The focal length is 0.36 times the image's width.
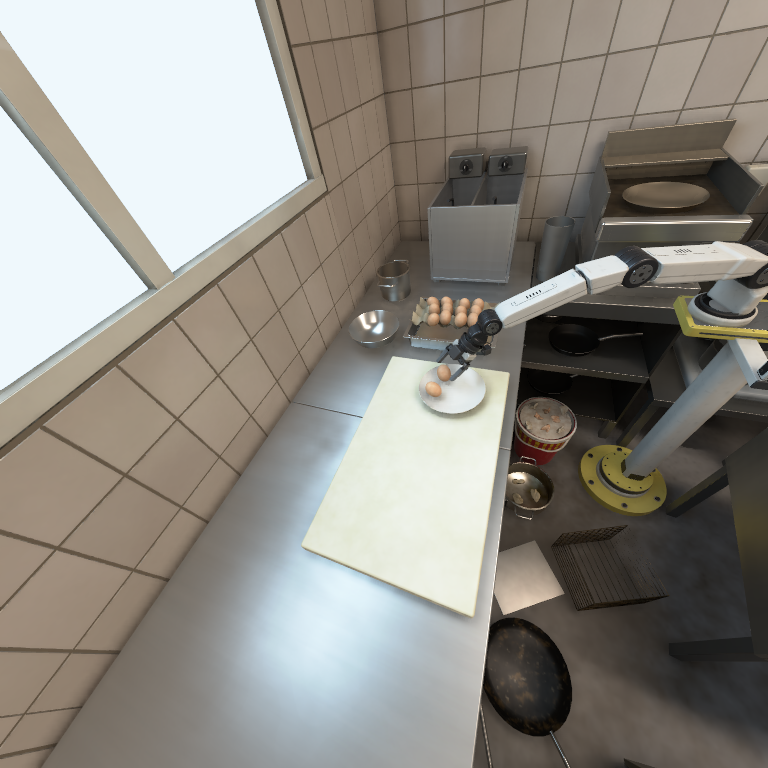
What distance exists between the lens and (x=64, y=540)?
547 mm

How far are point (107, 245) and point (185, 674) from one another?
0.853m

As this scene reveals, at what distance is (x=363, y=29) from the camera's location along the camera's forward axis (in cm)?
112.8

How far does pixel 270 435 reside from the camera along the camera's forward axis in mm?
993

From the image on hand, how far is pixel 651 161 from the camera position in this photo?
1114 mm

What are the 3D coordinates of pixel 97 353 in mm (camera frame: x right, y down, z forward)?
(-515, -55, 550)

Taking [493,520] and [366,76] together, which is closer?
[493,520]

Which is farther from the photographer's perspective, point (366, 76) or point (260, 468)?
point (366, 76)

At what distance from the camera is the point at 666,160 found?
1099mm

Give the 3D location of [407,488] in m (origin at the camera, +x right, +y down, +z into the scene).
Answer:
(0.059, 0.262, 0.768)

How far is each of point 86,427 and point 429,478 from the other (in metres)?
0.706

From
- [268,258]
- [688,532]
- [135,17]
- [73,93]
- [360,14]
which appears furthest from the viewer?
[688,532]

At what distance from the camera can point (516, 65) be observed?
1152 millimetres

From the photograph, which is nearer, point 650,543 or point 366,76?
point 366,76

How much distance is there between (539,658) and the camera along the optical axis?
1179 mm

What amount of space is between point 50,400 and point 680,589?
2077 millimetres

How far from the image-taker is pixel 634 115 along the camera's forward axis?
114.3 centimetres

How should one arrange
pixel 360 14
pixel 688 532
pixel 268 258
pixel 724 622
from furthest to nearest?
pixel 688 532 → pixel 724 622 → pixel 360 14 → pixel 268 258

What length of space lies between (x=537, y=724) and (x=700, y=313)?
1.435 m

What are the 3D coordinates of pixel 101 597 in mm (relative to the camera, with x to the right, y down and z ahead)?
(-569, 430, 617)

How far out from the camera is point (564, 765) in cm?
100.7

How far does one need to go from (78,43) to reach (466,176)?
4.179ft

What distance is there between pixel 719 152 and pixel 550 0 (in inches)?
30.65
